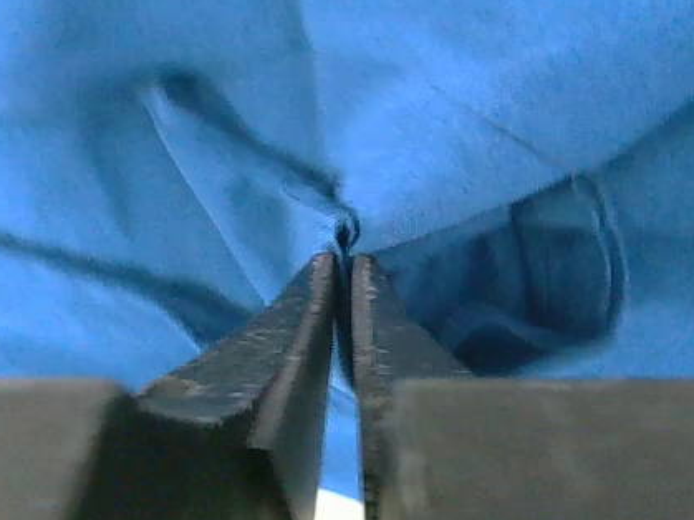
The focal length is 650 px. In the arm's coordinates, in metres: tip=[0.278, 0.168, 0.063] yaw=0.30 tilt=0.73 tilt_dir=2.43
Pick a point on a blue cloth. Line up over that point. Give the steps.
Blue cloth: pixel (163, 43)
Where the gripper would land: (392, 233)
Offset right in the picture ≈ -0.081 m
Offset up in the picture ≈ 0.047 m
Picture right, in the arm's axes = (cos(yaw), sin(yaw)) = (cos(0.30), sin(0.30)) = (0.955, 0.296)
Picture up, in the arm's axes = (-sin(yaw), cos(yaw)) = (-0.296, 0.955)
Move = offset right · picture right + offset up · picture up = -0.081 · (0.955, 0.296) + 0.047 · (-0.296, 0.955) = (-0.091, 0.021) m
New position = tip + move = (0.278, 0.168) + (-0.091, 0.021) = (0.187, 0.189) m
Length of the move = √((-0.091)² + 0.021²) = 0.093 m
Lined up already (within 0.02 m)? 0.093 ≥ 0.02, so no
